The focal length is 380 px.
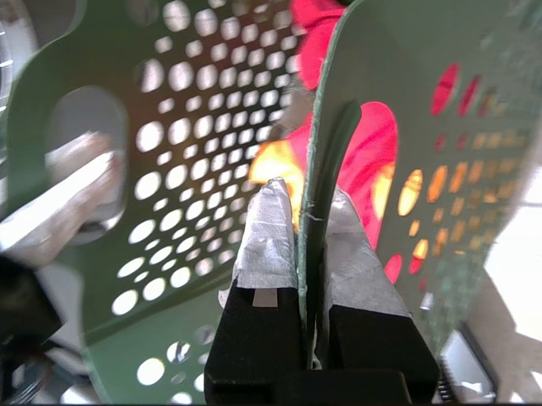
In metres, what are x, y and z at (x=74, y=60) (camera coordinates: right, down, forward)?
(-0.103, -0.075, 0.195)

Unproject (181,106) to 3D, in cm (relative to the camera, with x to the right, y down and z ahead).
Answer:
(-6.1, -6.5, 25.2)

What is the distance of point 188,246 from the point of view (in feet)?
0.955

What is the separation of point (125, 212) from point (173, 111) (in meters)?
0.073

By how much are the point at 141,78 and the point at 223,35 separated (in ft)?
0.255

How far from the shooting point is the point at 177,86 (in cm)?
24.7

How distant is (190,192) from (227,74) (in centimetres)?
9.1

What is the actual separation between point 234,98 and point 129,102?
0.086 metres

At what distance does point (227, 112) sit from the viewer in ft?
0.931

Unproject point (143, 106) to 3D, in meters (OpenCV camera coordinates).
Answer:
(-0.080, -0.060, 0.232)

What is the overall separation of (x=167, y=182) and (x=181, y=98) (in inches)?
2.28

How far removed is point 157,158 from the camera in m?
0.247

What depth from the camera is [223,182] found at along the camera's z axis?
0.296 metres

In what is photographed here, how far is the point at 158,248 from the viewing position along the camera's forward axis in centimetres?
26.9

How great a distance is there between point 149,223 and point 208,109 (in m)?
0.091

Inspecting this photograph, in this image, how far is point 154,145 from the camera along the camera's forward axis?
0.801ft

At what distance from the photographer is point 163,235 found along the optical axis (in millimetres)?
267

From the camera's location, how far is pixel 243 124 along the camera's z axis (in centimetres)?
29.7
